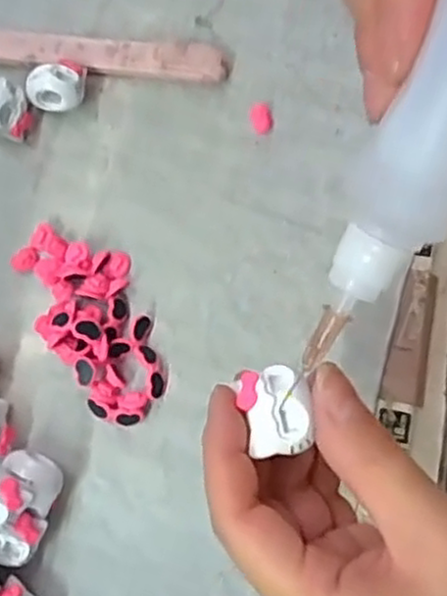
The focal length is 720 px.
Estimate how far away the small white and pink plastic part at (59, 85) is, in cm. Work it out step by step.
Edges: (24, 88), (86, 88)
Physical size: about 2.8 cm
Apparent size = 86 - 24 = 62 px
Distance = focal length * physical size / apparent size = 720 * 2.8 / 62 = 32.5 cm
